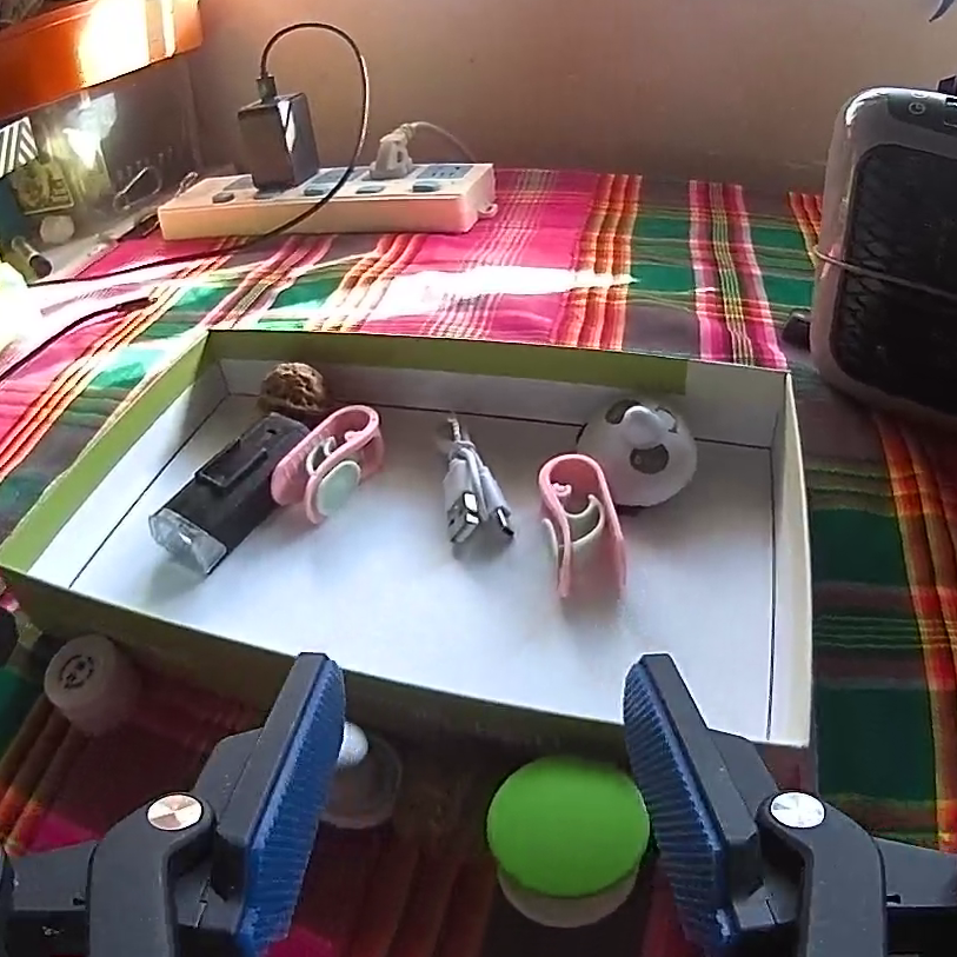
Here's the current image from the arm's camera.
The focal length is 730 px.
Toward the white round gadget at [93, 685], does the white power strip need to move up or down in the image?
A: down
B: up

A

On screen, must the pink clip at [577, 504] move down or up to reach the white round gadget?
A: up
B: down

B

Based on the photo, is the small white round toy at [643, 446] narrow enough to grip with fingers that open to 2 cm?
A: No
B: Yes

A

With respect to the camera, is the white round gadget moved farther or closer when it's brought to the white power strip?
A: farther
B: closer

A

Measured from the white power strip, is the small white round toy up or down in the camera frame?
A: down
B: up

A

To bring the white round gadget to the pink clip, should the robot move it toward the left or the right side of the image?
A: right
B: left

A

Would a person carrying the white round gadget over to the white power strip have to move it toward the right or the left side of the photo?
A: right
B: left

A

